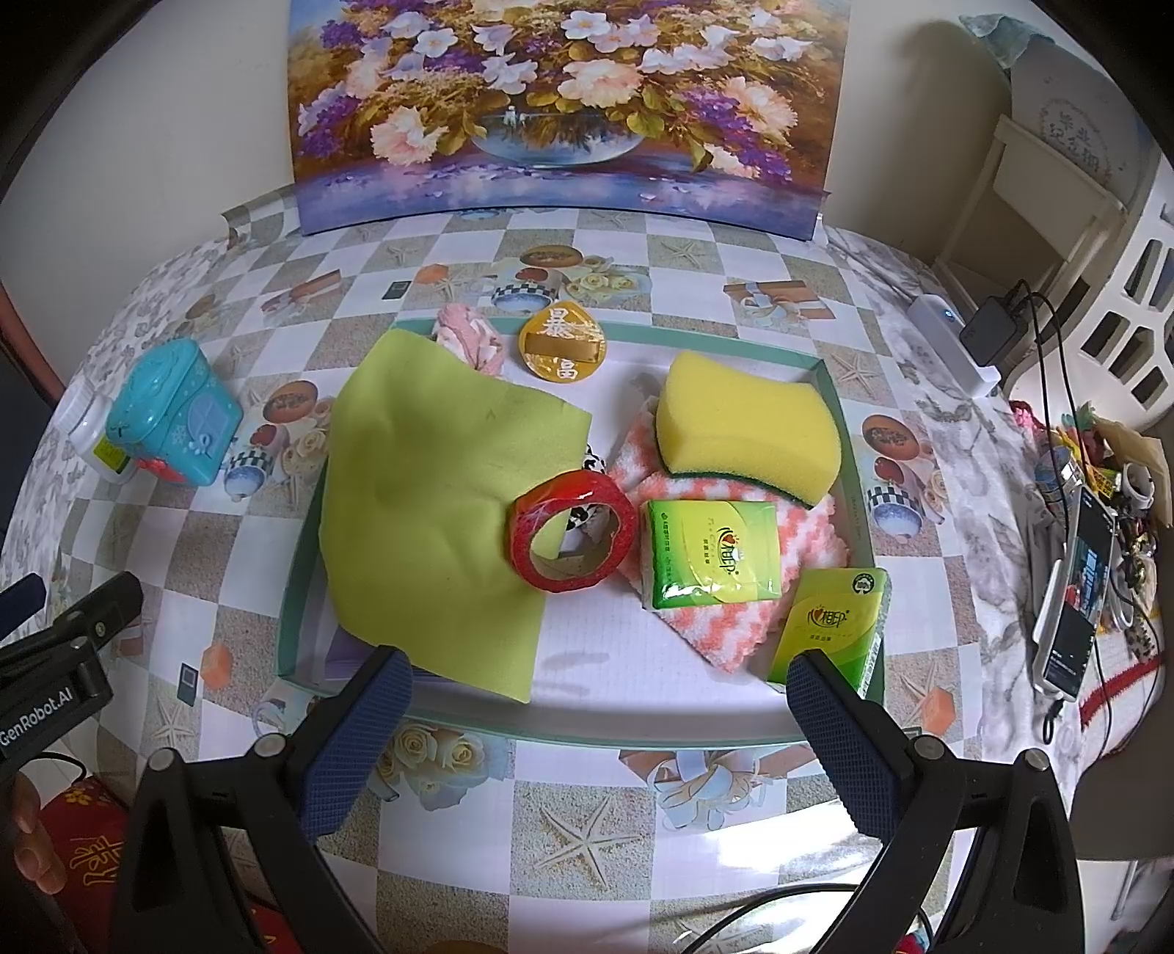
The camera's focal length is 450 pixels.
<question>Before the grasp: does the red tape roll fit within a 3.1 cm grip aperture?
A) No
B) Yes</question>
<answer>A</answer>
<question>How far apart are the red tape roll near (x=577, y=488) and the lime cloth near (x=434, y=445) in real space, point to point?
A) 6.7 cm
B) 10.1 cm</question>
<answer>A</answer>
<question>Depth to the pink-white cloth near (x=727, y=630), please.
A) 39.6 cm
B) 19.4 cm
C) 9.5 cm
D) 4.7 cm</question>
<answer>B</answer>
